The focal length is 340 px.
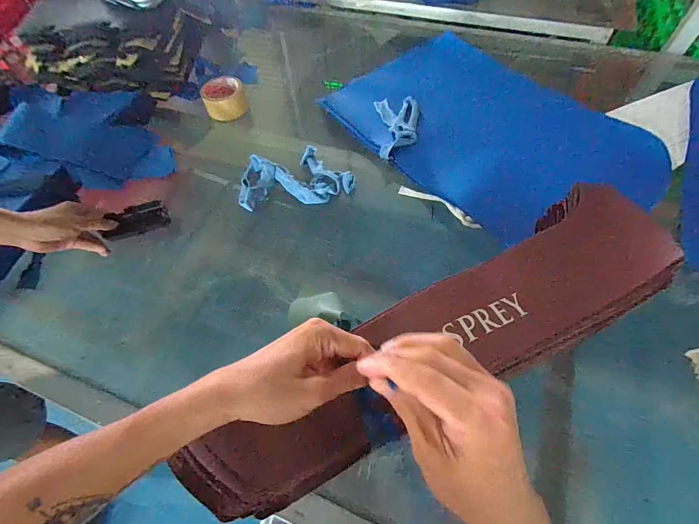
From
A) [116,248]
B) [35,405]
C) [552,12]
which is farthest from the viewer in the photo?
[552,12]

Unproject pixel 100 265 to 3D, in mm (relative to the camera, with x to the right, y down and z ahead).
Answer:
(-433, 7, 590)

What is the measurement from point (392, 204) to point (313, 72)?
75.1cm

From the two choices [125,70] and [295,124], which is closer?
[125,70]

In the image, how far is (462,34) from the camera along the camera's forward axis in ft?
3.292

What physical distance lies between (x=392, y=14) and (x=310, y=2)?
0.244 metres

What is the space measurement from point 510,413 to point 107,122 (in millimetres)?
918

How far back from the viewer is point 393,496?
40.2cm

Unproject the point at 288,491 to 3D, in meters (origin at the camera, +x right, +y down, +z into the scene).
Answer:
(-0.053, 0.201, 0.295)

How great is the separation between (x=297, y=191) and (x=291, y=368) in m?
0.438

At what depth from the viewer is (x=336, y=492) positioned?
0.408m

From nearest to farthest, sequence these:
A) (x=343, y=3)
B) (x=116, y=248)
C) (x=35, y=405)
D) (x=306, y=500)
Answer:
(x=306, y=500) < (x=116, y=248) < (x=35, y=405) < (x=343, y=3)

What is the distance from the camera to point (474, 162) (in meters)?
0.619

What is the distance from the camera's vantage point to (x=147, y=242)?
1.960 ft

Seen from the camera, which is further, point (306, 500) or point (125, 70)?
point (125, 70)

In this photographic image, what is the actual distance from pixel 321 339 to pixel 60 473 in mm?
201

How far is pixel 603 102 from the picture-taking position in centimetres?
95.1

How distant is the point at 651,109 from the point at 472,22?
52.3 cm

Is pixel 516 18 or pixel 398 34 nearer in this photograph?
pixel 516 18

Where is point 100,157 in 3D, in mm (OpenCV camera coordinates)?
(-507, -212, 693)

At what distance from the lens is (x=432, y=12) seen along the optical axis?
39.05 inches

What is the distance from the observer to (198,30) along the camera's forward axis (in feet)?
2.765

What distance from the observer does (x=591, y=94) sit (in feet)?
3.114
